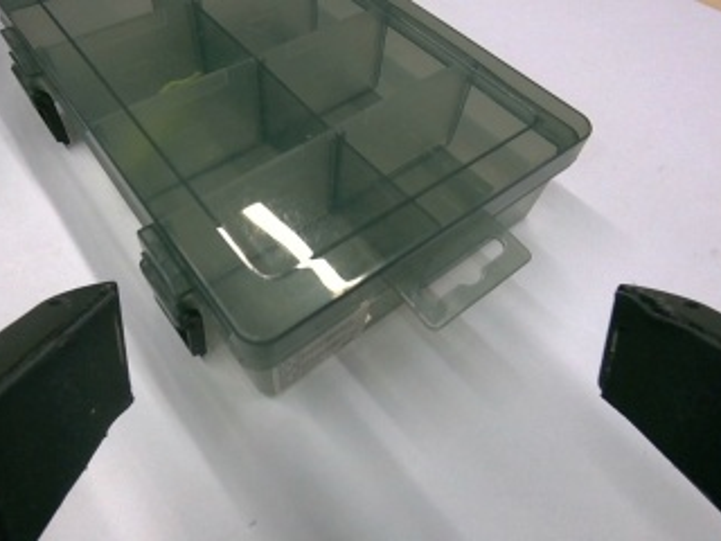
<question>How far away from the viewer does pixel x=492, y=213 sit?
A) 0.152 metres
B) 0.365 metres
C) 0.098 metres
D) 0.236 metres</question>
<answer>A</answer>
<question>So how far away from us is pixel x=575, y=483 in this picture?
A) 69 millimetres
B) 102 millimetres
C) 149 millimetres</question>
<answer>C</answer>
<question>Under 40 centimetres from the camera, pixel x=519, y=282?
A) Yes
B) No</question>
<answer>A</answer>
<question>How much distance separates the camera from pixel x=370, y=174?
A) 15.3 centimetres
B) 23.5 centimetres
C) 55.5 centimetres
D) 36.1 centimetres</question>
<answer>A</answer>
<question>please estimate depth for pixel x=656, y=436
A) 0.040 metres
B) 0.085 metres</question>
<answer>B</answer>
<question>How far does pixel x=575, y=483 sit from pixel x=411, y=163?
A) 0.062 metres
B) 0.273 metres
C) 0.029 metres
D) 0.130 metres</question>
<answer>D</answer>
